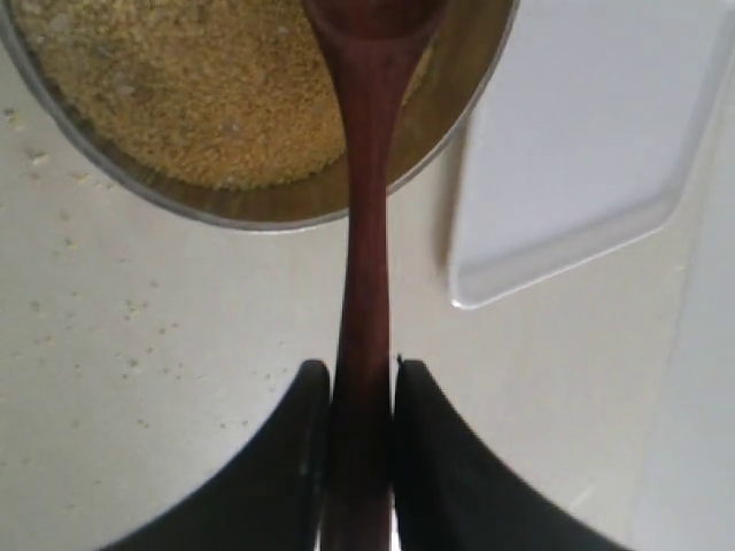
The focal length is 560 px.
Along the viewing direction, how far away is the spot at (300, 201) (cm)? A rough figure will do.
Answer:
Approx. 17 centimetres.
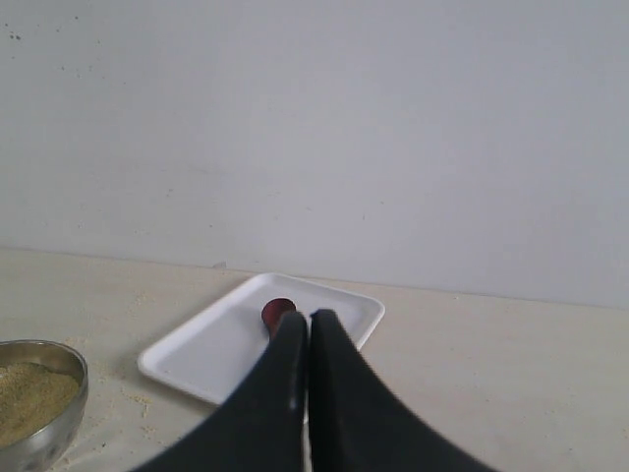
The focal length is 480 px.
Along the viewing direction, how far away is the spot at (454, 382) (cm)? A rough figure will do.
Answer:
Approx. 50 centimetres.
